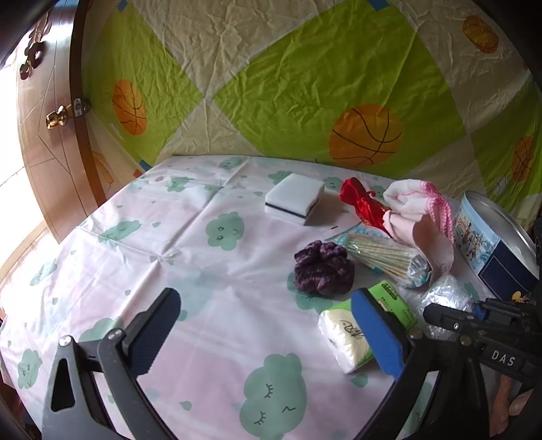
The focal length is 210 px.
(1) Given pixel (389, 288) and pixel (431, 162), return the one farther from the camera.
Solution: pixel (431, 162)
(2) How far off is pixel (204, 387) from whoever took this picture (metres)? Round it. Just the number.
Solution: 0.11
(3) Figure out whether pixel (136, 260) or pixel (175, 346) is nearer the camera.
Solution: pixel (175, 346)
(4) How far does the camera sit from pixel (125, 283) (metres)? Round it. Just the number.
Solution: 0.17
(5) What depth does the camera see pixel (408, 293) at (metres)? Round it. Just the number.
Solution: 0.17
(6) Could you tell me how far apart pixel (204, 387) and pixel (408, 293) really are (metres)? Round it. Just the number.
Solution: 0.20
